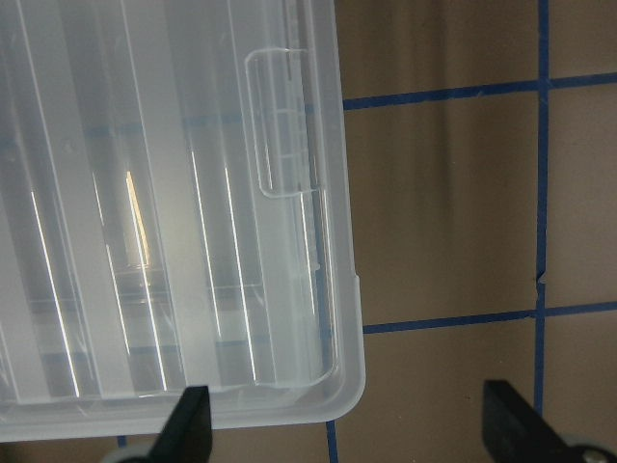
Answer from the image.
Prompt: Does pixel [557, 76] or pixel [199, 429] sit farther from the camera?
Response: Measured from the camera, the farther of pixel [557, 76] and pixel [199, 429] is pixel [557, 76].

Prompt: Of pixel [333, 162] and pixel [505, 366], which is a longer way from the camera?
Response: Of the pair pixel [333, 162] and pixel [505, 366], the one farther out is pixel [505, 366].

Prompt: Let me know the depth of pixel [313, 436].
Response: As far as I can tell, pixel [313, 436] is 0.538 m from the camera.

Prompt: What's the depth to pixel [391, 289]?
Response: Pixel [391, 289] has a depth from the camera of 0.494 m.

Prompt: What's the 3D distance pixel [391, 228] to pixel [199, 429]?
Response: As the crow flies, pixel [391, 228] to pixel [199, 429] is 0.372 m.

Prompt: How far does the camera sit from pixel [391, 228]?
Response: Pixel [391, 228] has a depth from the camera of 0.478 m.

